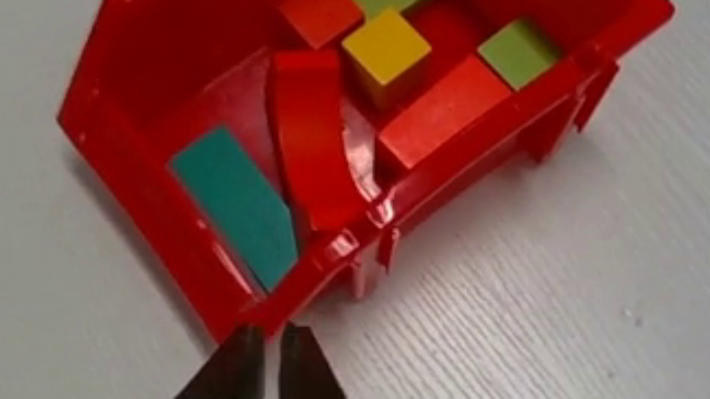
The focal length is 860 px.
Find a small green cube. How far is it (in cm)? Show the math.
Pixel: (520, 51)
Edges: (498, 73), (538, 33)
Apparent size = sqrt((538 - 498)^2 + (73 - 33)^2) = 57 px
Physical size: about 2.2 cm
Distance from the camera = focal length * physical size / apparent size = 860 * 2.2 / 57 = 33.2 cm
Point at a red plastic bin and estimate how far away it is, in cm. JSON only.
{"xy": [189, 29], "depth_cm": 31.1}
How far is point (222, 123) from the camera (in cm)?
34.7
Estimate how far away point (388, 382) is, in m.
0.318
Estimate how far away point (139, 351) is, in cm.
32.6
